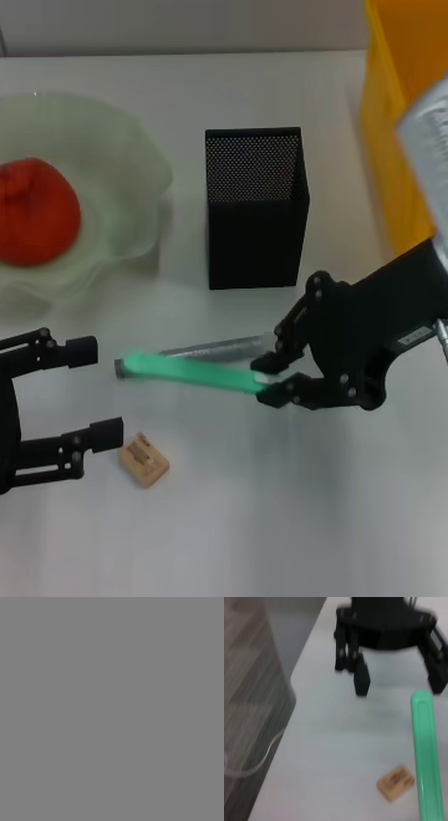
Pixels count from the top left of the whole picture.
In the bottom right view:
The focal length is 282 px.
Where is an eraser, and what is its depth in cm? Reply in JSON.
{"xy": [396, 783], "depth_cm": 27.4}
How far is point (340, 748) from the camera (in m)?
0.320
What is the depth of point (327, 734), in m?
0.335
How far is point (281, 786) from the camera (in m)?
0.288
